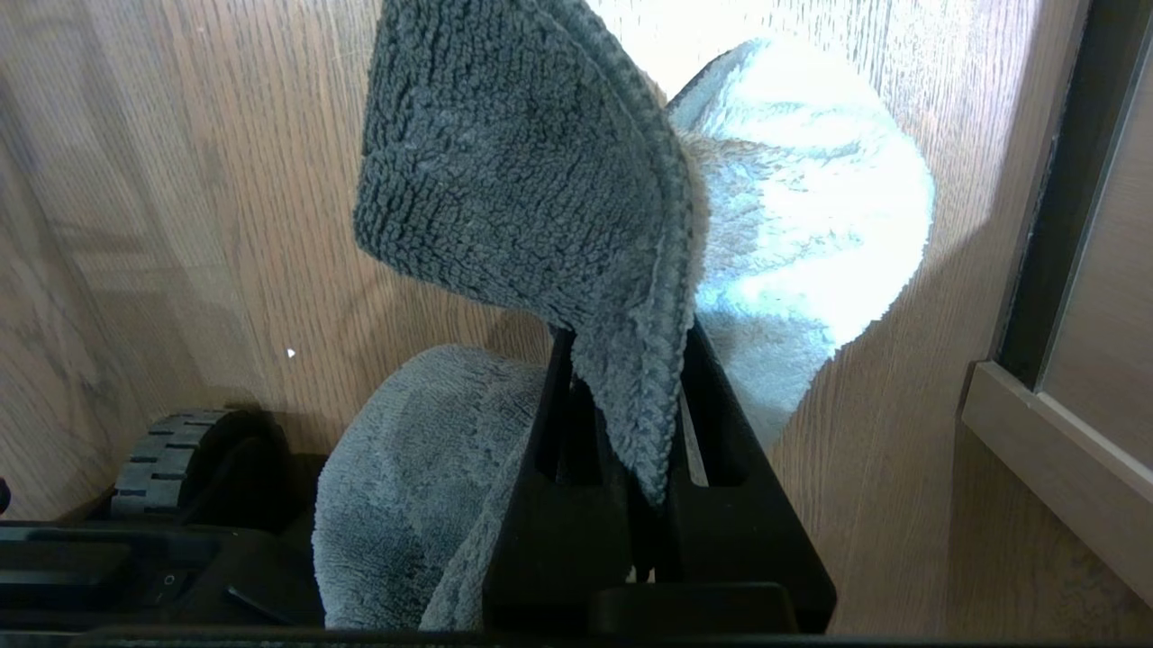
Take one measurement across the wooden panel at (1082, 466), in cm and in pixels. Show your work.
Actual size: about 6.6 cm
Edge pixels: (1046, 504), (1109, 440)
Size in the image = sqrt((1109 - 1046)^2 + (504 - 440)^2) = 90 px
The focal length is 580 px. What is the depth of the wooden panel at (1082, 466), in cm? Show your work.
Distance from the camera = focal length * actual size / size in the image = 580 * 6.6 / 90 = 42.5 cm
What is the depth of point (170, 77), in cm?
43.4
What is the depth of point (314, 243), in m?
0.48
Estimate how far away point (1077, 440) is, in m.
0.41
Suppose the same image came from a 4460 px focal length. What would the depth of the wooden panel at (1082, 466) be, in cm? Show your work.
Distance from the camera = focal length * actual size / size in the image = 4460 * 6.6 / 90 = 327.1 cm
